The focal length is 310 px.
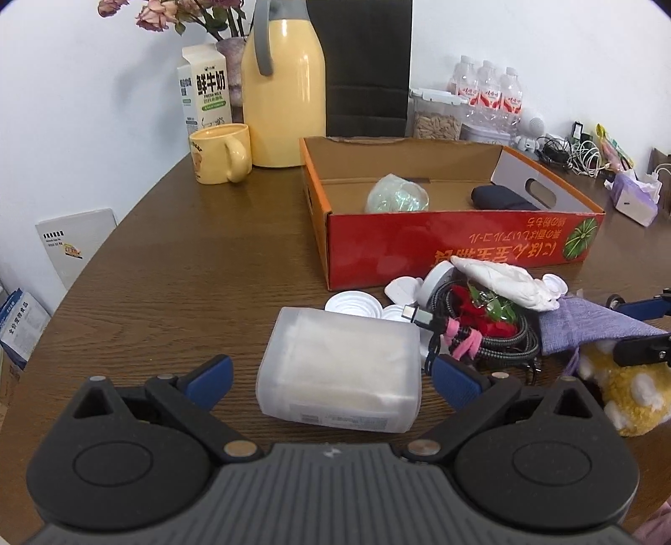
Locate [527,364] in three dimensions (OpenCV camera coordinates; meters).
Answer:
(0.140, 0.061, 0.189)

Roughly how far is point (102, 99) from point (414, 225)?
863mm

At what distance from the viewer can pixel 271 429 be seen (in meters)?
0.166

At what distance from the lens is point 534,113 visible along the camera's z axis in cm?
58.6

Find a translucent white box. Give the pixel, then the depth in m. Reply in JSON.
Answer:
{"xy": [340, 369], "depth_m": 0.156}

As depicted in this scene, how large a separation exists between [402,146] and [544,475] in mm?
431

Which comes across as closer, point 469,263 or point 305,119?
point 469,263

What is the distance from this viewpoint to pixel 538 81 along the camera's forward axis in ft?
1.855

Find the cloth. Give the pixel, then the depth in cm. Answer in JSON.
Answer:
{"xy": [587, 323], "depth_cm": 17.2}

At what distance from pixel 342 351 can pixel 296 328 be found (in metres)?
0.028

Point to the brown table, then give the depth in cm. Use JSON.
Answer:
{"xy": [189, 285], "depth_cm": 26.3}

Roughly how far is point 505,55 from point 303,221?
69.5 centimetres

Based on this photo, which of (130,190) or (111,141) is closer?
(111,141)

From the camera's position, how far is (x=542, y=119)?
584 mm

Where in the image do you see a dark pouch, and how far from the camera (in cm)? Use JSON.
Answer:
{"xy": [501, 198], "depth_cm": 35.0}

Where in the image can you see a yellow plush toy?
(625, 394)

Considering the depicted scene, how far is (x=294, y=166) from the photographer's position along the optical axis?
0.481 metres

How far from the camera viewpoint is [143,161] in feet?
2.243

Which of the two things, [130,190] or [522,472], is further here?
[130,190]

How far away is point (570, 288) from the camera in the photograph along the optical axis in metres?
0.262

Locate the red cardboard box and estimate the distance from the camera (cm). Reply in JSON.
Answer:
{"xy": [461, 247], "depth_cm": 24.5}

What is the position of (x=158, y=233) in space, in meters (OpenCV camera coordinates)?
(-0.211, -0.056, 0.334)

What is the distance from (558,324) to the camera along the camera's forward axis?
0.186m
